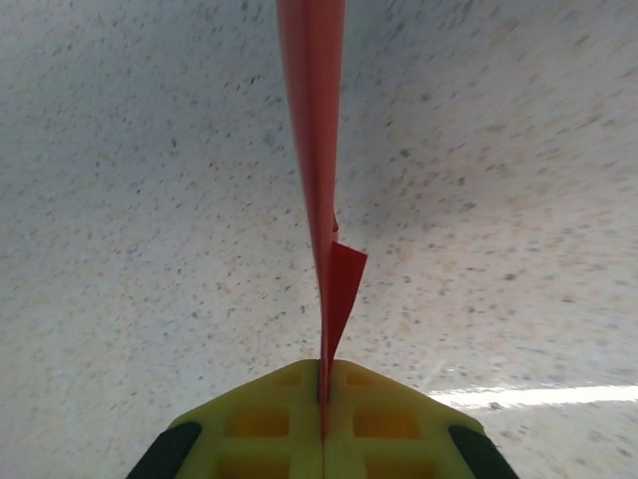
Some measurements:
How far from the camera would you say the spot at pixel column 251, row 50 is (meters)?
0.207 m
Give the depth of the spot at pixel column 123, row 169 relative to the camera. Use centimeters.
24.7 cm
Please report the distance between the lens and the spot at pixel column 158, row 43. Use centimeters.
22.8 cm
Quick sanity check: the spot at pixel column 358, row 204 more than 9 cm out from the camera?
yes
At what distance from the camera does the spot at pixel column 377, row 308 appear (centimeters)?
19.7 cm
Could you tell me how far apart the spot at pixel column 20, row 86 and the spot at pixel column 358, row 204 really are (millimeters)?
261 mm
